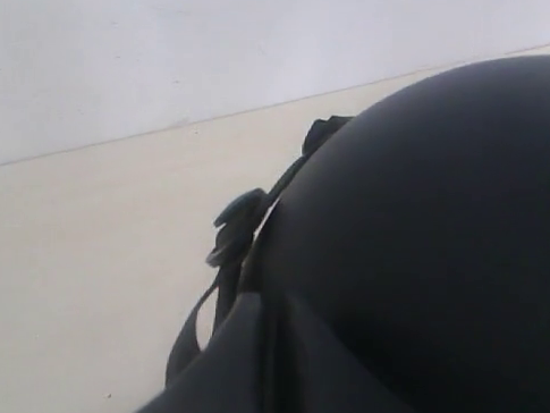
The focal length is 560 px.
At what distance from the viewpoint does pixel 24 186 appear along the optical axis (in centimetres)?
54.2

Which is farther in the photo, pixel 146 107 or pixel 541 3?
pixel 541 3

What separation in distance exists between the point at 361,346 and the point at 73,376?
398 millimetres

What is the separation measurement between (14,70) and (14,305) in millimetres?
193

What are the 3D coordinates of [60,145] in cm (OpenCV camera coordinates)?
(-21.5, -6.1, 56.6)

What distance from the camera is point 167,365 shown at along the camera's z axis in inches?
18.36

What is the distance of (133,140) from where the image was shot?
0.614 meters

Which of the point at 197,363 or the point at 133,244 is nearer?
the point at 197,363

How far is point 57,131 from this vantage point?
546 millimetres

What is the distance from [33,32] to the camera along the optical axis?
0.444 metres

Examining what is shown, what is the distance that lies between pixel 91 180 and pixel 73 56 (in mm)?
133

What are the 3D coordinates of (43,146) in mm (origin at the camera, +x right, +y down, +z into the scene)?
(-227, -59, 554)

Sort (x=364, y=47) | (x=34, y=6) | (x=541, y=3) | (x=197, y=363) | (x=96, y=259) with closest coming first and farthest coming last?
(x=197, y=363)
(x=34, y=6)
(x=96, y=259)
(x=364, y=47)
(x=541, y=3)

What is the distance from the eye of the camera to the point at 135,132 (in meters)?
0.610

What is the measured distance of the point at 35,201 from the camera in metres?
0.535

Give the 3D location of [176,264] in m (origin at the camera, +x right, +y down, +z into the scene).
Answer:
(-0.094, 0.055, 0.530)

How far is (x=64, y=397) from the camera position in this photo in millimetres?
435

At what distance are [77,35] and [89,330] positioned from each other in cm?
24.6

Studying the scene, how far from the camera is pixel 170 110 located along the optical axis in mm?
612

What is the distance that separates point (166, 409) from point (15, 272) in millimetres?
467

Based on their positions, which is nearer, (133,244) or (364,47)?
(133,244)

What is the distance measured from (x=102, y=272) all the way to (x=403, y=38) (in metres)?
0.473

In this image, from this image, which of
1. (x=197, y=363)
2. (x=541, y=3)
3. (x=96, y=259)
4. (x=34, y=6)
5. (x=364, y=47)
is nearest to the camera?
(x=197, y=363)
